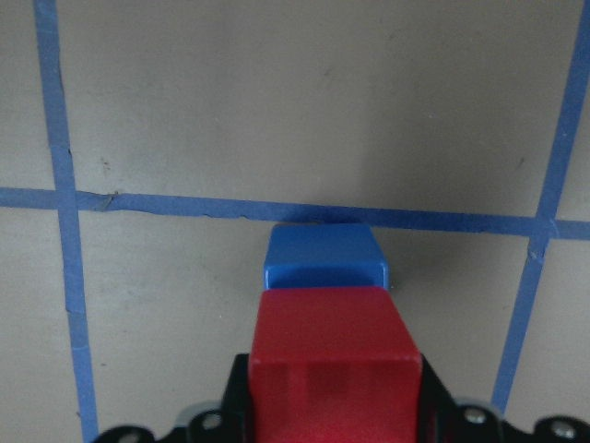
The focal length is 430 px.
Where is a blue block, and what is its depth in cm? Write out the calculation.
Pixel: (308, 256)
Edges: (266, 256), (383, 256)
Span in the image = 383 - 266 = 117 px
True span ≈ 4.8 cm
Distance from the camera = focal length * true span / span in the image = 430 * 4.8 / 117 = 17.6 cm
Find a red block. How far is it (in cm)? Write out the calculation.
Pixel: (335, 371)
Edges: (250, 365), (420, 365)
Span in the image = 420 - 250 = 170 px
True span ≈ 4.9 cm
Distance from the camera = focal length * true span / span in the image = 430 * 4.9 / 170 = 12.4 cm
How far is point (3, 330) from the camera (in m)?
0.234
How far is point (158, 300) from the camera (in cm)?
22.8
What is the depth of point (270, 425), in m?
0.125
